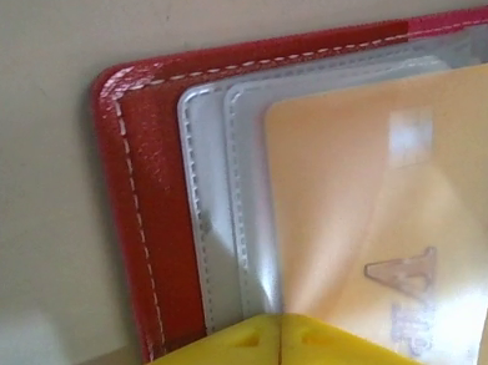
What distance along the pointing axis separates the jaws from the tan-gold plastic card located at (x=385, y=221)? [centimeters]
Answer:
0.8 cm.
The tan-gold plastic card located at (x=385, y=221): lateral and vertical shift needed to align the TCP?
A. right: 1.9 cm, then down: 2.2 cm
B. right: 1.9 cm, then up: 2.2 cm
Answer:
B
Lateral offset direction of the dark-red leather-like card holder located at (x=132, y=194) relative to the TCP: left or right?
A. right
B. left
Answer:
B
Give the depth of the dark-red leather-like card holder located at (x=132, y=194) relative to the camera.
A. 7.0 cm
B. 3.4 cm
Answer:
A
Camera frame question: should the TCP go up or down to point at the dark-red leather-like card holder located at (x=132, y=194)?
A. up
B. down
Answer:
A
